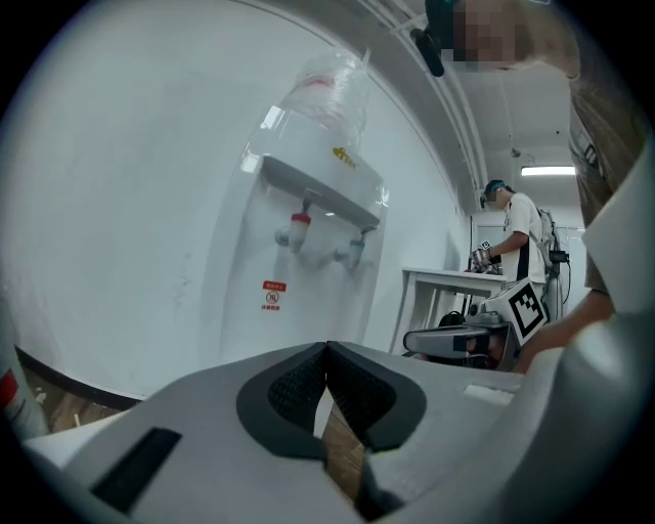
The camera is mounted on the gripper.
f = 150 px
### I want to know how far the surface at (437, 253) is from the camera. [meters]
1.476

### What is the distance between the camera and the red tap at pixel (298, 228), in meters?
0.184

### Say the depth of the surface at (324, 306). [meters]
0.278

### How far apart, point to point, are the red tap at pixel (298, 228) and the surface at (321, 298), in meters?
0.141

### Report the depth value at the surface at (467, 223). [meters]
3.035

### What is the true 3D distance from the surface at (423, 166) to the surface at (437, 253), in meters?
0.920

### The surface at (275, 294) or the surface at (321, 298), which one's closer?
surface at (275, 294)

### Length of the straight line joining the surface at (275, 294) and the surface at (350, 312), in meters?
0.164

